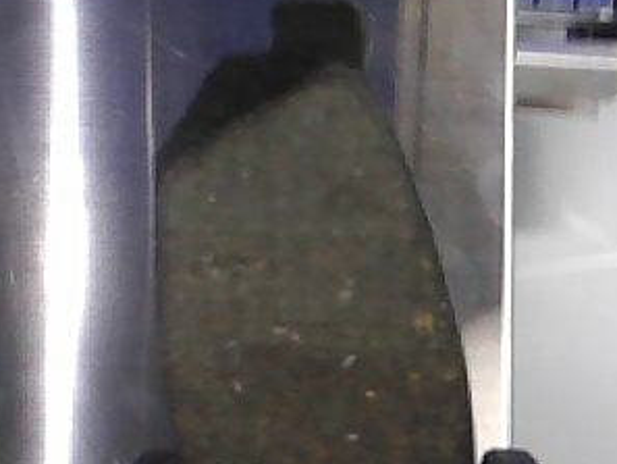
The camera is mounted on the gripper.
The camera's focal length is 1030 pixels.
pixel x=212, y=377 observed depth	5 in
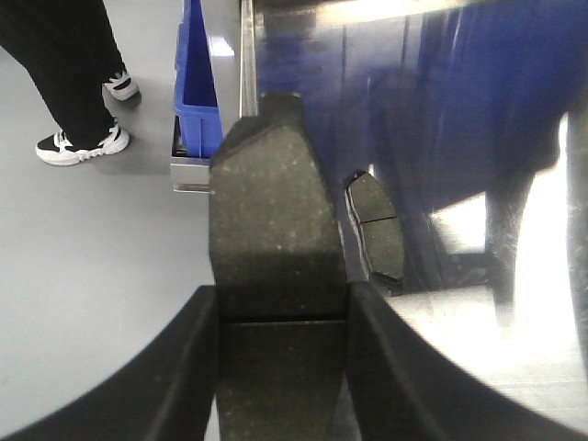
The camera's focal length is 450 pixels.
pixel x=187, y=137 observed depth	35 in
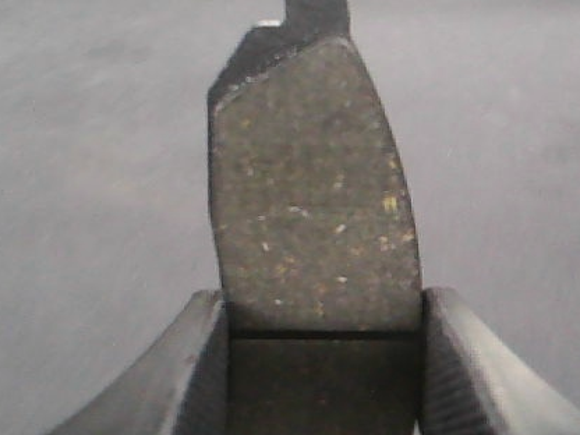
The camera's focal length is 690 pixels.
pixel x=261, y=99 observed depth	5 in
